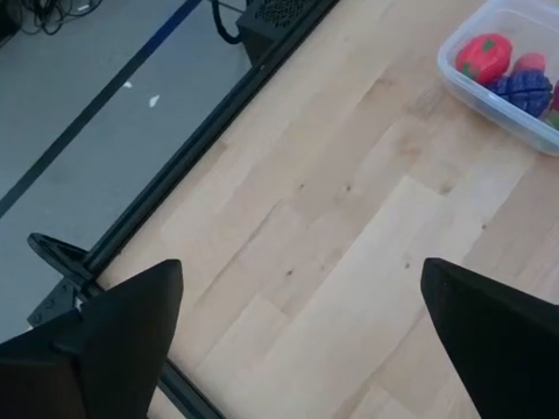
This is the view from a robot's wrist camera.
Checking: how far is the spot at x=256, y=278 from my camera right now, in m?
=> Around 0.398 m.
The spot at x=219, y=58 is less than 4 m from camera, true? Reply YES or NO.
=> YES.
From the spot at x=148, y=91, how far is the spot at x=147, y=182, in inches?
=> Around 17.1 in.
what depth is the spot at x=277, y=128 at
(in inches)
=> Around 17.9 in.
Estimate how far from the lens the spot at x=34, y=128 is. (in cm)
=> Around 168.4 cm.
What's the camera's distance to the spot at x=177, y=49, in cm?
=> Around 167.0 cm.
